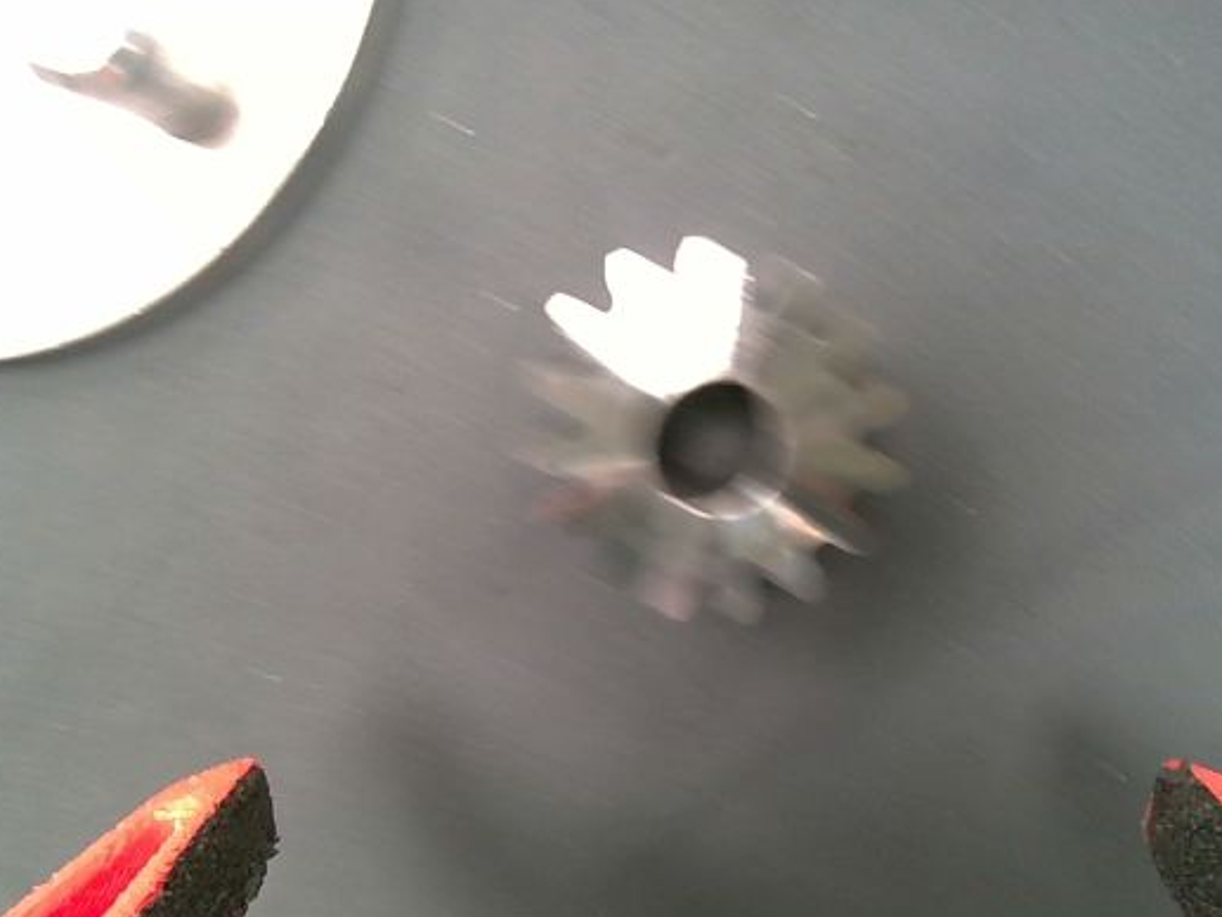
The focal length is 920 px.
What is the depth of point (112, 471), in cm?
12.3
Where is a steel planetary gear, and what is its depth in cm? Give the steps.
Pixel: (724, 405)
Opposite edges: (569, 296), (857, 552)
Size in pixels = √((857 − 569)² + (552 − 296)²) = 385 px
True size ≈ 4.9 cm
Depth = focal length × true size ÷ size in pixels = 920 × 4.9 ÷ 385 = 11.7 cm
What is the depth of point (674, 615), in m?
0.123
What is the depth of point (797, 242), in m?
0.112
